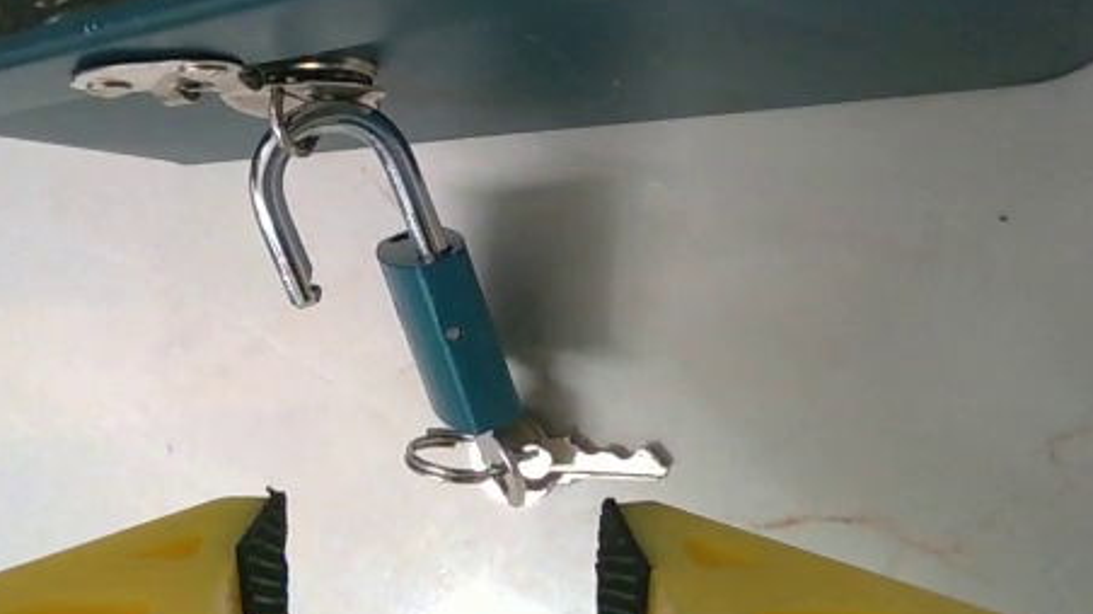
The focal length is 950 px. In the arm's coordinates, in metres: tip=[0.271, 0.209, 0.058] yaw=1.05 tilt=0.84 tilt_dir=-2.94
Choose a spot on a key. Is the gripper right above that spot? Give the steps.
Key: at (576, 462)
Going straight down, the gripper lands at: (638, 487)
Error right in the image ≈ -0.010 m
Error up in the image ≈ 0.003 m
Image right, in the arm's axes = (cos(yaw), sin(yaw)) = (cos(1.05), sin(1.05)) = (0.498, 0.867)
Image up, in the arm's axes = (-sin(yaw), cos(yaw)) = (-0.867, 0.498)
Move = error right · image right + error up · image up = -0.010 · (0.498, 0.867) + 0.003 · (-0.867, 0.498) = (-0.008, -0.007) m
New position = tip + move = (0.271, 0.209) + (-0.008, -0.007) = (0.263, 0.202) m
Distance to move = √((-0.008)² + (-0.007)²) = 0.011 m
Lined up (within 0.02 m)? 0.011 < 0.02, so yes
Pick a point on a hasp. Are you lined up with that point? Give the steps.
Hasp: at (223, 80)
Going straight down, the gripper lands at: (638, 487)
Error right in the image ≈ -0.017 m
Error up in the image ≈ 0.046 m
Image right, in the arm's axes = (cos(yaw), sin(yaw)) = (cos(1.05), sin(1.05)) = (0.498, 0.867)
Image up, in the arm's axes = (-sin(yaw), cos(yaw)) = (-0.867, 0.498)
Move = error right · image right + error up · image up = -0.017 · (0.498, 0.867) + 0.046 · (-0.867, 0.498) = (-0.048, 0.008) m
New position = tip + move = (0.271, 0.209) + (-0.048, 0.008) = (0.223, 0.217) m
Distance to move = √((-0.048)² + 0.008²) = 0.049 m
Lined up (within 0.02 m)? 0.049 ≥ 0.02, so no
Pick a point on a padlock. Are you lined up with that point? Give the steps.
Padlock: at (448, 325)
Going straight down, the gripper lands at: (638, 487)
Error right in the image ≈ -0.012 m
Error up in the image ≈ 0.022 m
Image right, in the arm's axes = (cos(yaw), sin(yaw)) = (cos(1.05), sin(1.05)) = (0.498, 0.867)
Image up, in the arm's axes = (-sin(yaw), cos(yaw)) = (-0.867, 0.498)
Move = error right · image right + error up · image up = -0.012 · (0.498, 0.867) + 0.022 · (-0.867, 0.498) = (-0.025, 0.001) m
New position = tip + move = (0.271, 0.209) + (-0.025, 0.001) = (0.246, 0.210) m
Distance to move = √((-0.025)² + 0.001²) = 0.025 m
Lined up (within 0.02 m)? 0.025 ≥ 0.02, so no
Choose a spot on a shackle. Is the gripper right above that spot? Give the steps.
Shackle: at (339, 168)
Going straight down, the gripper lands at: (638, 487)
Error right in the image ≈ -0.056 m
Error up in the image ≈ 0.050 m
Image right, in the arm's axes = (cos(yaw), sin(yaw)) = (cos(1.05), sin(1.05)) = (0.498, 0.867)
Image up, in the arm's axes = (-sin(yaw), cos(yaw)) = (-0.867, 0.498)
Move = error right · image right + error up · image up = -0.056 · (0.498, 0.867) + 0.050 · (-0.867, 0.498) = (-0.071, -0.024) m
New position = tip + move = (0.271, 0.209) + (-0.071, -0.024) = (0.200, 0.185) m
Distance to move = √((-0.071)² + (-0.024)²) = 0.075 m
Lined up (within 0.02 m)? 0.075 ≥ 0.02, so no
